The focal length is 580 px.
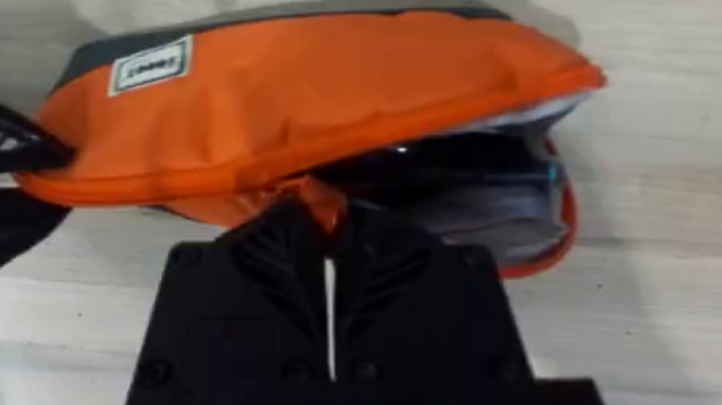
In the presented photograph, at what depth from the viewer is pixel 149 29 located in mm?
264

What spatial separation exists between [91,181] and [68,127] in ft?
0.124

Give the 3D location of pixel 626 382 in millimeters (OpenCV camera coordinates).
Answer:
(147, 100, 339)

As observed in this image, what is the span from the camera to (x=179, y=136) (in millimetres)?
209

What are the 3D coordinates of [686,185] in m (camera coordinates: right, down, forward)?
(0.156, -0.008, 0.287)

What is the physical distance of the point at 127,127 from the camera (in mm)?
218

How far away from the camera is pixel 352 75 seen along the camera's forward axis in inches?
7.92

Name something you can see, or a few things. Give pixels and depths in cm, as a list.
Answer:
- bag (320,94): 20.0 cm

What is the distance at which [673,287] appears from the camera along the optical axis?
311mm

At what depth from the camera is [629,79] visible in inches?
10.51

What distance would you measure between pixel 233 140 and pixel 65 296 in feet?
0.648

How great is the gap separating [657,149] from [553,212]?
0.079 meters

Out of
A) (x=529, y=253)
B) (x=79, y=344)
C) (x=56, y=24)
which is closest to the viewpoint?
(x=529, y=253)

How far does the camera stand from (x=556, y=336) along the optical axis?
328mm

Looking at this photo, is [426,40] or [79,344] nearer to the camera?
[426,40]

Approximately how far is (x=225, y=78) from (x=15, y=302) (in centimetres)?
22.3

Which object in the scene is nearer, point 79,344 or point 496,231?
point 496,231

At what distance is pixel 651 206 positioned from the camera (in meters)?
0.293
